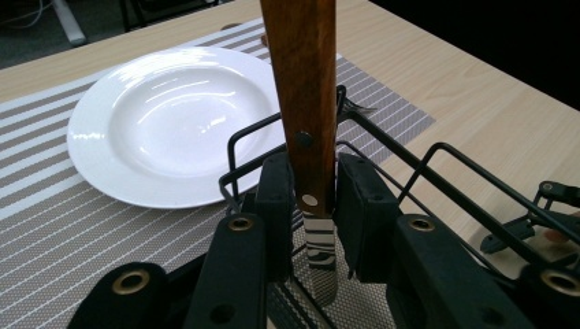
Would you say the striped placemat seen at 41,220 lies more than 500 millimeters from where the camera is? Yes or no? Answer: No
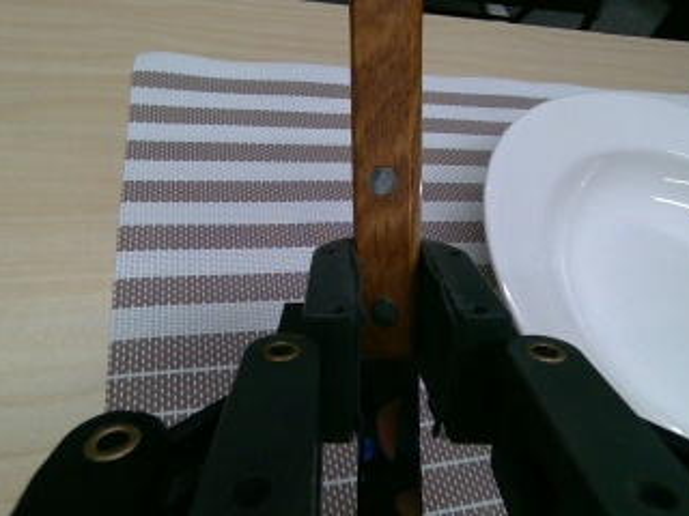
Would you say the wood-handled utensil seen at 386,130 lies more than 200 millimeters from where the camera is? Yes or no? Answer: No
